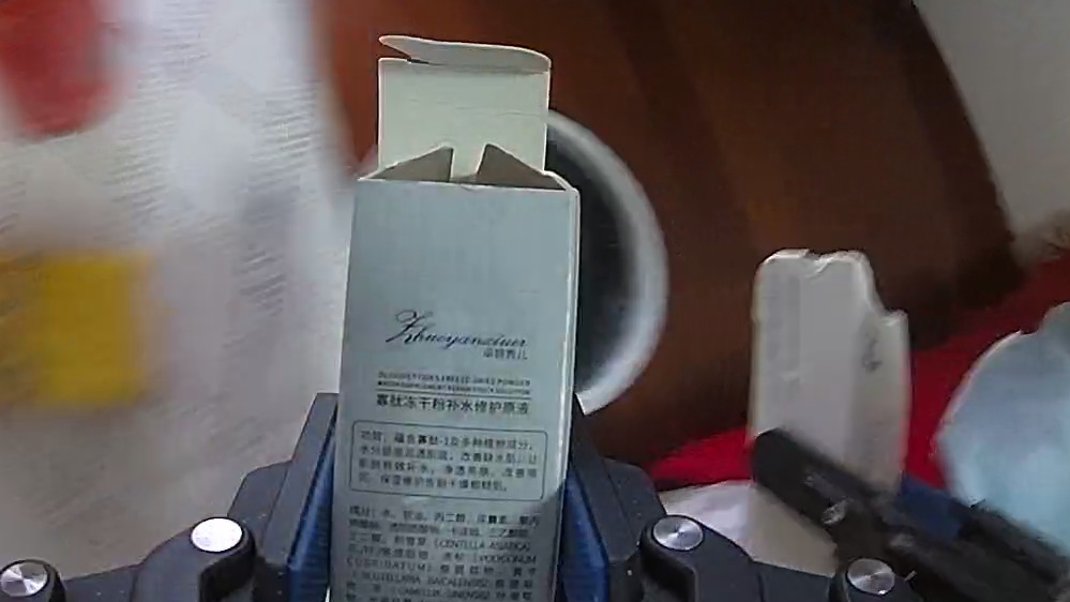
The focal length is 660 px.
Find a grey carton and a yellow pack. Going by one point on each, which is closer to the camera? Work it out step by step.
Grey carton: pixel (454, 433), depth ≈ 9.3 cm
Yellow pack: pixel (20, 331), depth ≈ 21.4 cm
Compare the depths: 9.3 < 21.4
Closer: grey carton
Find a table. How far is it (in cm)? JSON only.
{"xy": [224, 47], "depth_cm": 28.1}
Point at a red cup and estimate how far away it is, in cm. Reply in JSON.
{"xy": [42, 26], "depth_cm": 18.0}
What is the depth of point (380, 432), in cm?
9.3
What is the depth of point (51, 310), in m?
0.22
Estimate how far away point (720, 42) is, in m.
1.06
